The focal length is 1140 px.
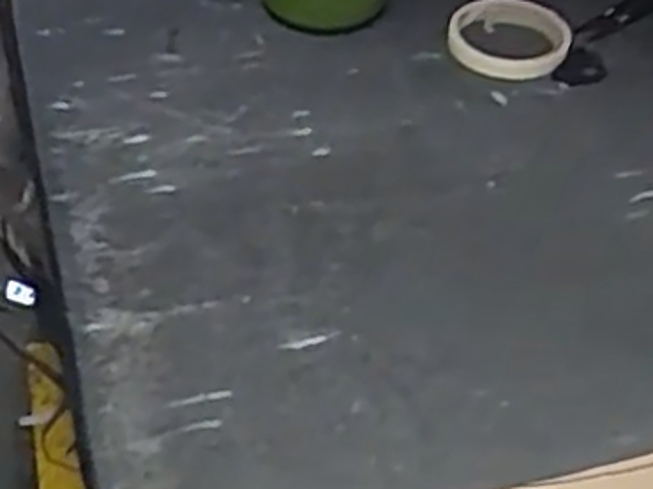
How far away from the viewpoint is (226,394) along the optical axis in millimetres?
578

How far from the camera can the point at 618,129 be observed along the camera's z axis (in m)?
0.769

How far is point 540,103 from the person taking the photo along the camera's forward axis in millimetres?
789

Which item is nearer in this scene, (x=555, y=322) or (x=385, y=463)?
(x=385, y=463)

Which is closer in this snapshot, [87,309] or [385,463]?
[385,463]

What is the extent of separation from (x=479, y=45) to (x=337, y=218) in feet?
0.764

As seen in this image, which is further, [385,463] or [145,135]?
[145,135]

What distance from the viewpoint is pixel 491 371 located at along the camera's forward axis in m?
0.599

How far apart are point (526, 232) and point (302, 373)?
175 millimetres

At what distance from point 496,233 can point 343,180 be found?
101 millimetres

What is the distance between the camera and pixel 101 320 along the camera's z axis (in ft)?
2.001

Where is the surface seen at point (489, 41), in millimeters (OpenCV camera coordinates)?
(121, -151, 846)

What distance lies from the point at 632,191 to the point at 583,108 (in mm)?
95

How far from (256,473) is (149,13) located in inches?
16.98

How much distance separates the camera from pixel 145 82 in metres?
0.779

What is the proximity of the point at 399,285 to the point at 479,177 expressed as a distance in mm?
115

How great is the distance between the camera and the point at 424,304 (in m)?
0.630

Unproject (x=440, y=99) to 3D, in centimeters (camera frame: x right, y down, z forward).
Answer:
(7.7, -9.8, 77.2)

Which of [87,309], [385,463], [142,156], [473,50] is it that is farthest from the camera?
[473,50]

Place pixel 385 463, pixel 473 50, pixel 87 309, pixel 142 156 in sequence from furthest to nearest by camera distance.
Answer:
pixel 473 50, pixel 142 156, pixel 87 309, pixel 385 463

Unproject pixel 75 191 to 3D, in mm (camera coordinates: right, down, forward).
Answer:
(-152, -32, 687)

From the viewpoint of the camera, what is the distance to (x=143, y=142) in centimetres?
72.0

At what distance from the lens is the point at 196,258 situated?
0.649 m
